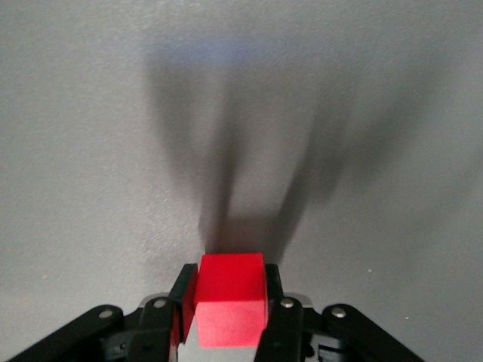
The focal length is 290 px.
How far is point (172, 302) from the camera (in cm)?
12.0
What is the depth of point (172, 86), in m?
0.132
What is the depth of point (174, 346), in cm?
10.4
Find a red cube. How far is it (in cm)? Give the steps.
Location: (230, 294)
Endpoints: (229, 254), (231, 347)
Span in the image = √((231 − 229)² + (347 − 254)²) = 93 px
True span ≈ 4.5 cm
Depth = focal length × true span / span in the image = 290 × 4.5 / 93 = 14.0 cm
